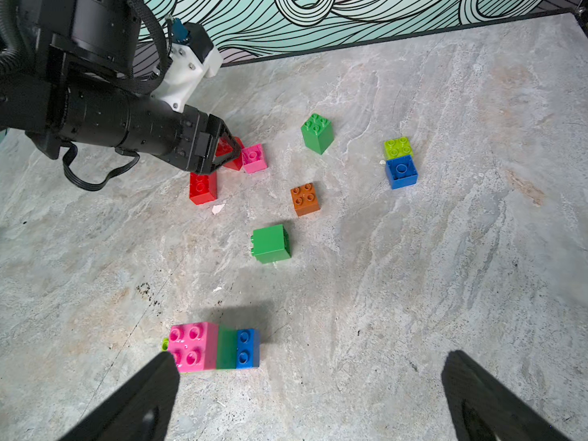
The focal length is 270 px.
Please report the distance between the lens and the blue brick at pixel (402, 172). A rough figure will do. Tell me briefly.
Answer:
35 centimetres, roughly.
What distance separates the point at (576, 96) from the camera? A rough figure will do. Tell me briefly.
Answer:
That's 37 centimetres.
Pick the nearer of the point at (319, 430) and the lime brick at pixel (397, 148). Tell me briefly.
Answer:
Pretty sure it's the point at (319, 430).
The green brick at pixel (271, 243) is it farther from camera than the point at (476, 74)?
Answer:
no
